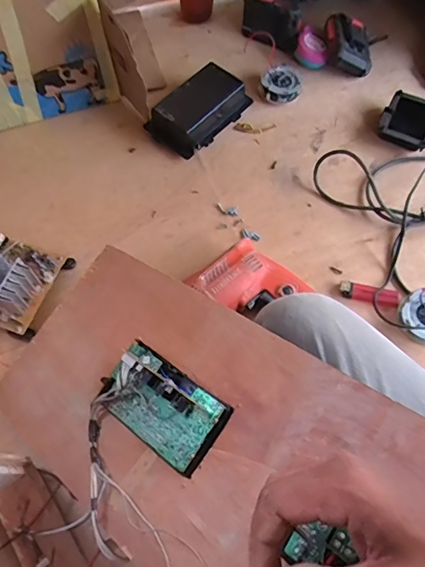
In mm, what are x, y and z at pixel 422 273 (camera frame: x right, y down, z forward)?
(299, -14, 643)

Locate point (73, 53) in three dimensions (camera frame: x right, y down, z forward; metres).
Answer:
(-0.210, -0.346, 0.678)

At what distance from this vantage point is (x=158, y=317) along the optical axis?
0.53 metres

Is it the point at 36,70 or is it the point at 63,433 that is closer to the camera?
the point at 63,433

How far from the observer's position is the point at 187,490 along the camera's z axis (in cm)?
42.4

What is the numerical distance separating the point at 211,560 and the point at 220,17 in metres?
0.88

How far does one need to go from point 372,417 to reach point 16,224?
556 mm

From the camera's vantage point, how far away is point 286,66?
0.78 m

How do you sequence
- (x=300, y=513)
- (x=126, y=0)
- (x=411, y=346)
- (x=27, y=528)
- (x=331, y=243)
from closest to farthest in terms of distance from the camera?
(x=300, y=513), (x=27, y=528), (x=411, y=346), (x=331, y=243), (x=126, y=0)

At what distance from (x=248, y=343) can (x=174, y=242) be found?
0.25m

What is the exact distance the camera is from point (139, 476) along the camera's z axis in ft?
1.46

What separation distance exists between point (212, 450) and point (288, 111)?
0.57 meters

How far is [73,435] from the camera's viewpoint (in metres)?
0.50

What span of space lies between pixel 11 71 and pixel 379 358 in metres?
0.65

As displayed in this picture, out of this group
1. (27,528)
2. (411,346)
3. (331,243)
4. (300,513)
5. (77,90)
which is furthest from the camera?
(77,90)

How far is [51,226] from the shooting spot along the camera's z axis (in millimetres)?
675

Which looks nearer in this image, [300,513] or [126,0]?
[300,513]

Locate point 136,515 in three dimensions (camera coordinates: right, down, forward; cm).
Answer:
(-7.2, 21.7, 42.2)

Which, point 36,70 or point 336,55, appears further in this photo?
point 336,55

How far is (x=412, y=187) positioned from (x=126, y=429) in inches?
21.87

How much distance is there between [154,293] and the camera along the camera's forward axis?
54.3 centimetres

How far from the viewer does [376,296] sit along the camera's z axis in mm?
616

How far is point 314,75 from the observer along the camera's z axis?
790 mm
